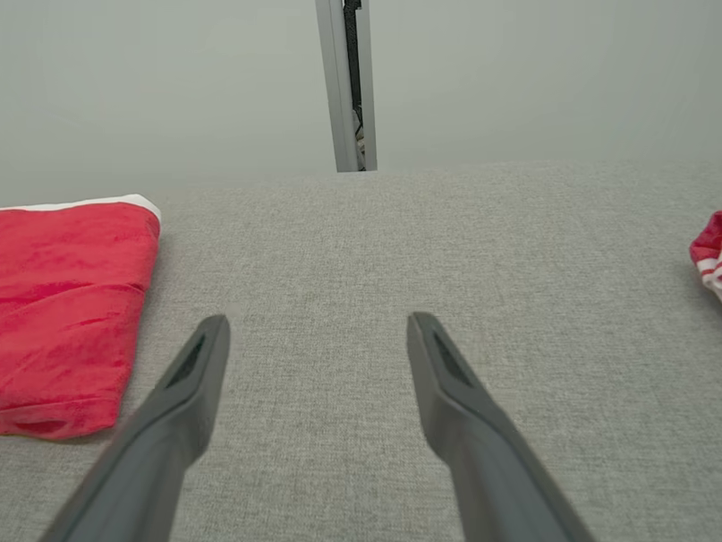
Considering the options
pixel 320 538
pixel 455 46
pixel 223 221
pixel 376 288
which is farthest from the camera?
pixel 455 46

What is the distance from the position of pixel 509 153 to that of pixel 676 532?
62.3cm

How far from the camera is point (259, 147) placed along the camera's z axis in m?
0.706

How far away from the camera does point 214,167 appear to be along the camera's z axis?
723 millimetres

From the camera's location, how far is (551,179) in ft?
1.201

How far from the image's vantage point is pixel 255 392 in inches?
7.91

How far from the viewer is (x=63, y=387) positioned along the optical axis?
17.8cm

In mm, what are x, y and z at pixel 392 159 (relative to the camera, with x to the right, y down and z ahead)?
(47, -177, 719)

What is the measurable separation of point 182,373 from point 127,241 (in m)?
0.214

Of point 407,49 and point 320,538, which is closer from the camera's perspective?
point 320,538

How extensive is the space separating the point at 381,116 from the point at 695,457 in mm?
606

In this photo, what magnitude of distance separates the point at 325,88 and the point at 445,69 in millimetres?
171

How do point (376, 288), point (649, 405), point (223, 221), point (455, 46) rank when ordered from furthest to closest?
point (455, 46)
point (223, 221)
point (376, 288)
point (649, 405)

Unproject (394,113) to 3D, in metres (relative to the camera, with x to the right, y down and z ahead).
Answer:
(0.049, -0.237, 0.683)

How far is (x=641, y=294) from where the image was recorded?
0.794ft

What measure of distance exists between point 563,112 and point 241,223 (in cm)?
52.9

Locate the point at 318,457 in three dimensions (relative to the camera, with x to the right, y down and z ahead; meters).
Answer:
(-0.017, 0.075, 0.175)

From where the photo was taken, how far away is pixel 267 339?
22.8cm

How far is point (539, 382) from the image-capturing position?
19.9 cm

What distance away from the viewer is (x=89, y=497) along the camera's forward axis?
0.188 ft

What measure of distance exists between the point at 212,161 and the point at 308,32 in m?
0.249
